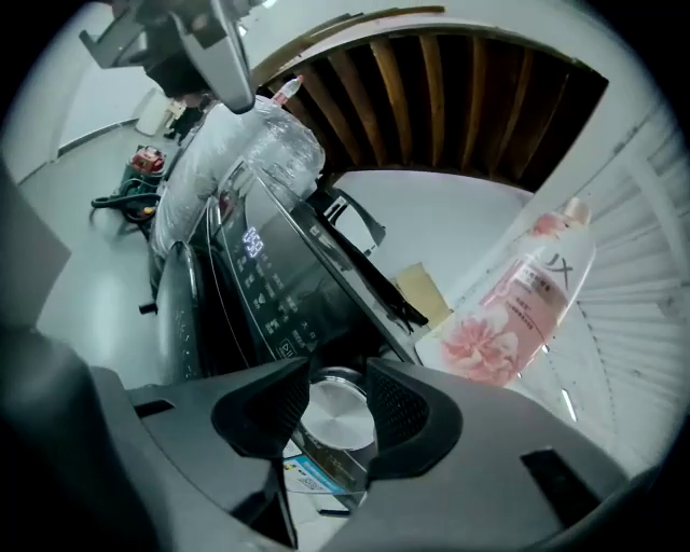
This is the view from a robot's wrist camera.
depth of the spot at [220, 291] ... 7.0 in
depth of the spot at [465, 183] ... 47.2 in
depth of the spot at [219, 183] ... 19.6 in
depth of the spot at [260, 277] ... 6.0 in
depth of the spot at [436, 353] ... 4.1 in
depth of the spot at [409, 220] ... 57.2 in
